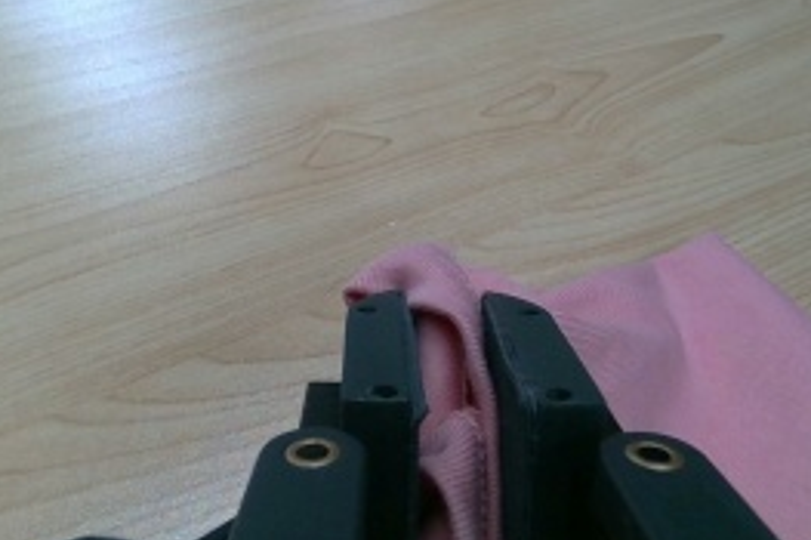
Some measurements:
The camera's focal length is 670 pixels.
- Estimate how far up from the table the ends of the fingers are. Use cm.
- around 5.1 cm
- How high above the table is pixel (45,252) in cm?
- around 0.0 cm
